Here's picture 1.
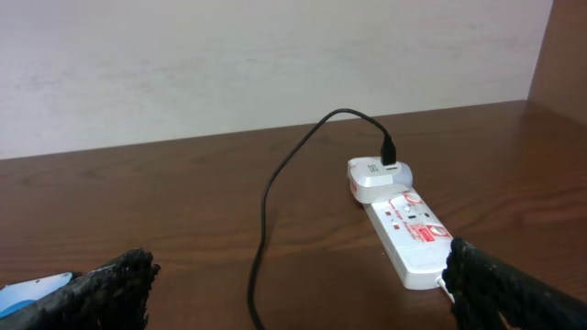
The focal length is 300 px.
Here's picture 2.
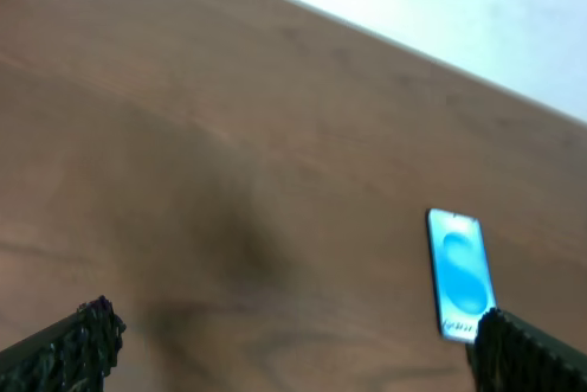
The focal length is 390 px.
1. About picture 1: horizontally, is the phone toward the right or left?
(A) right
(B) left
(B) left
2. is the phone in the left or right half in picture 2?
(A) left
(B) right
(B) right
